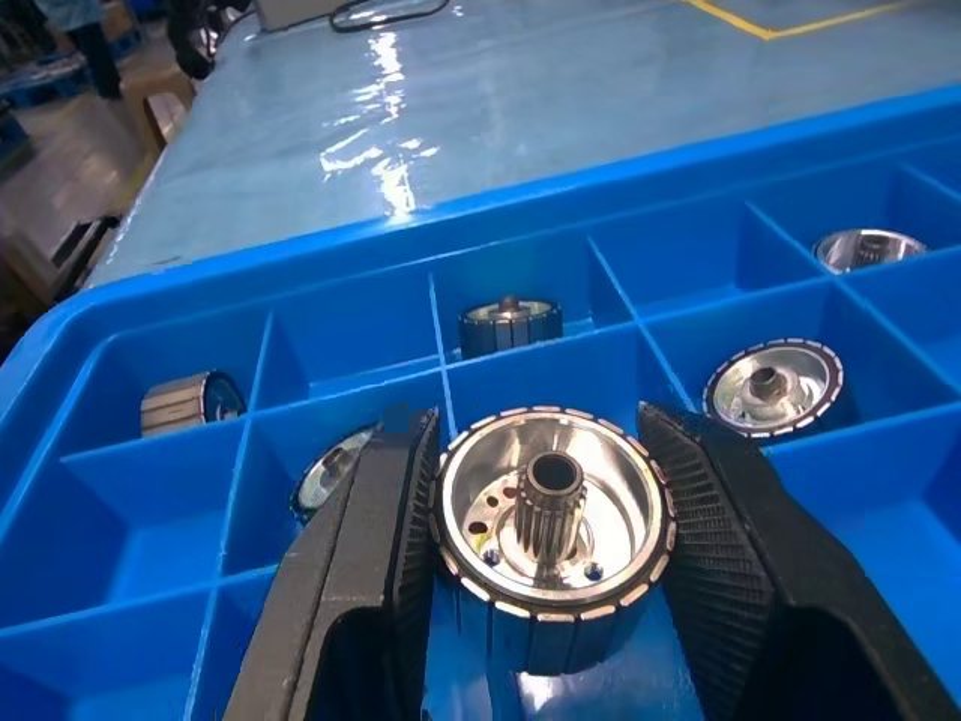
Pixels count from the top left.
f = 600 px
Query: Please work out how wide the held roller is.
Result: approx. 1.3 in
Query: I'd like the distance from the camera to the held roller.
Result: approx. 3.0 in
